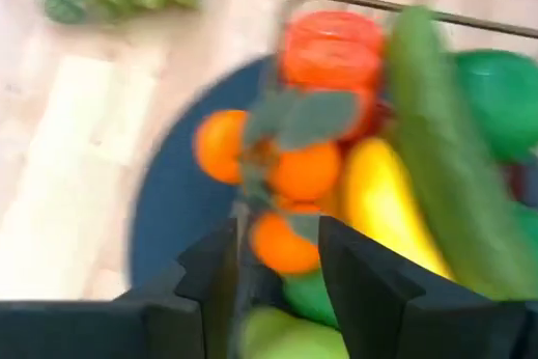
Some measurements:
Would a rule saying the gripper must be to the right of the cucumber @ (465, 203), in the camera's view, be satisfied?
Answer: No.
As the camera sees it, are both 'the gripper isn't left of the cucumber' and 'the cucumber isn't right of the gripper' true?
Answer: No.
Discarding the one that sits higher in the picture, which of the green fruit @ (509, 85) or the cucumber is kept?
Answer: The cucumber.
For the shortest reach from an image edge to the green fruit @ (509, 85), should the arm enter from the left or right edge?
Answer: Right.
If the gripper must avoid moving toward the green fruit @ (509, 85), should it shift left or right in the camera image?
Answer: Left.
